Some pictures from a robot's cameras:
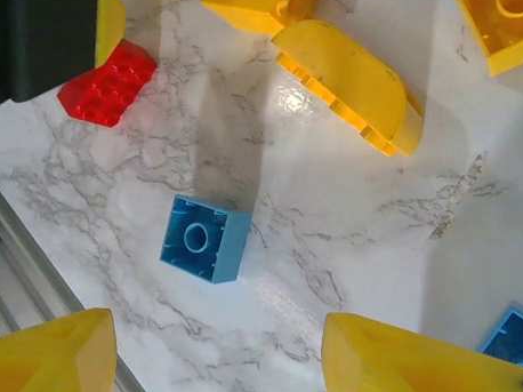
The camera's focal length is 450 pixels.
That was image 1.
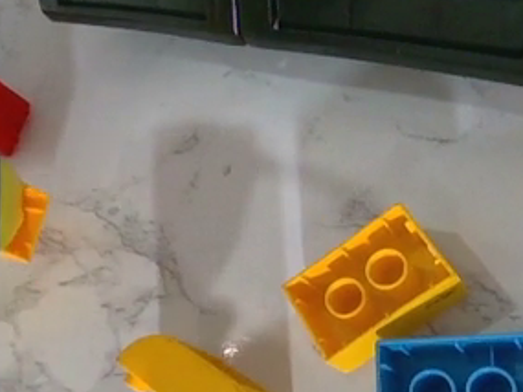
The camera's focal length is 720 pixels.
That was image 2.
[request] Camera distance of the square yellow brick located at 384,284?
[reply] About 22.8 cm.
